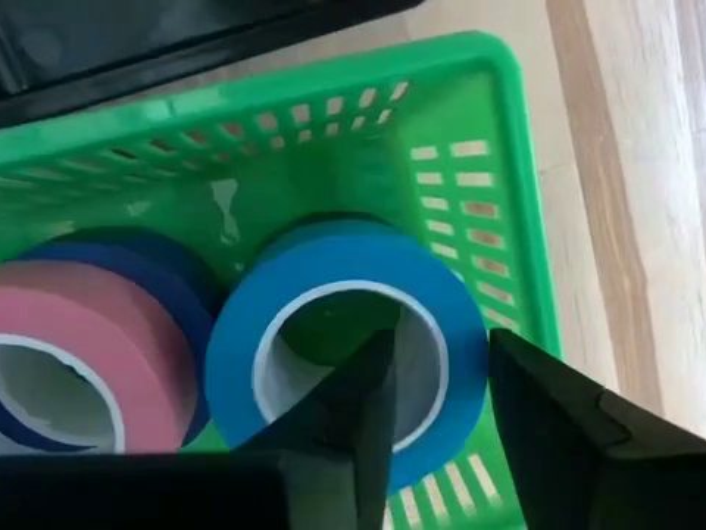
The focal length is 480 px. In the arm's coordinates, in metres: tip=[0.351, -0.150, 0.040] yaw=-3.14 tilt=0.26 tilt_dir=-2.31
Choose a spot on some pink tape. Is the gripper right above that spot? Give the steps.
Pink tape: at (33, 331)
Going straight down, the gripper lands at: (447, 348)
Gap right in the picture ≈ -0.081 m
Gap up in the picture ≈ 0.009 m
Picture right, in the arm's axes = (cos(yaw), sin(yaw)) = (cos(-3.14), sin(-3.14)) = (-1.000, -0.002)
Picture up, in the arm's axes = (-sin(yaw), cos(yaw)) = (0.002, -1.000)
Move = gap right × picture right + gap up × picture up = -0.081 × (-1.000, -0.002) + 0.009 × (0.002, -1.000) = (0.081, -0.009) m
Target = tip + move = (0.351, -0.150) + (0.081, -0.009) = (0.432, -0.159) m
Length of the move = √(0.081² + (-0.009)²) = 0.081 m
Lined up (within 0.02 m)? 0.081 ≥ 0.02, so no
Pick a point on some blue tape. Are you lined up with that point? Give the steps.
Blue tape: at (343, 331)
Going straight down, the gripper lands at: (447, 348)
Gap right in the picture ≈ -0.021 m
Gap up in the picture ≈ -0.009 m (measured parallel to the ground, though from here the point appears above the landing spot)
Picture right, in the arm's axes = (cos(yaw), sin(yaw)) = (cos(-3.14), sin(-3.14)) = (-1.000, -0.002)
Picture up, in the arm's axes = (-sin(yaw), cos(yaw)) = (0.002, -1.000)
Move = gap right × picture right + gap up × picture up = -0.021 × (-1.000, -0.002) + (-0.009) × (0.002, -1.000) = (0.021, 0.009) m
Target = tip + move = (0.351, -0.150) + (0.021, 0.009) = (0.372, -0.141) m
Length of the move = √(0.021² + 0.009²) = 0.023 m
Lined up (within 0.02 m)? 0.023 ≥ 0.02, so no
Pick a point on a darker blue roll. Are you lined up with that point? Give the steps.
Darker blue roll: at (165, 280)
Going straight down, the gripper lands at: (447, 348)
Gap right in the picture ≈ -0.063 m
Gap up in the picture ≈ 0.014 m
Picture right, in the arm's axes = (cos(yaw), sin(yaw)) = (cos(-3.14), sin(-3.14)) = (-1.000, -0.002)
Picture up, in the arm's axes = (-sin(yaw), cos(yaw)) = (0.002, -1.000)
Move = gap right × picture right + gap up × picture up = -0.063 × (-1.000, -0.002) + 0.014 × (0.002, -1.000) = (0.063, -0.014) m
Target = tip + move = (0.351, -0.150) + (0.063, -0.014) = (0.414, -0.164) m
Length of the move = √(0.063² + (-0.014)²) = 0.065 m
Lined up (within 0.02 m)? 0.065 ≥ 0.02, so no
